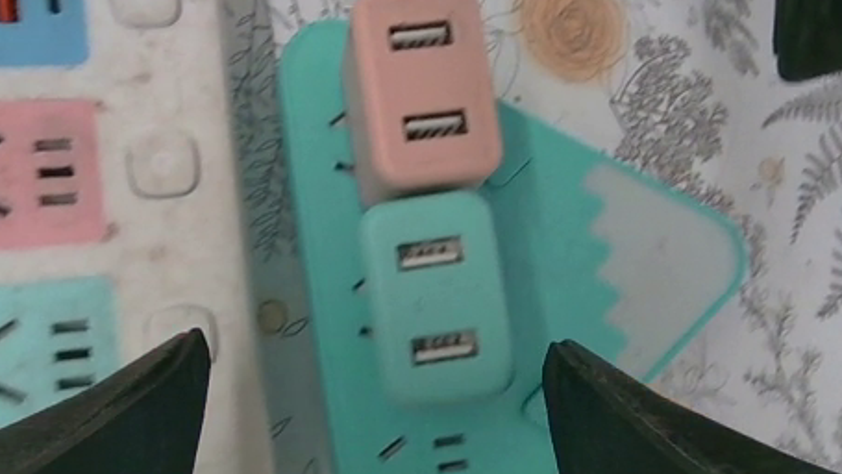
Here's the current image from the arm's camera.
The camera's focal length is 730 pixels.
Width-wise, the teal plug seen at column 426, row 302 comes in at 0.026 m.
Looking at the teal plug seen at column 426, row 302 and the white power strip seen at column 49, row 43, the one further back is the white power strip.
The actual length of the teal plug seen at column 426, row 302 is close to 0.039 m.
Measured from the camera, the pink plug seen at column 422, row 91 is 0.141 m away.
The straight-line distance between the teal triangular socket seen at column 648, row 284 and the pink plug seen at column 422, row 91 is 0.088 m.
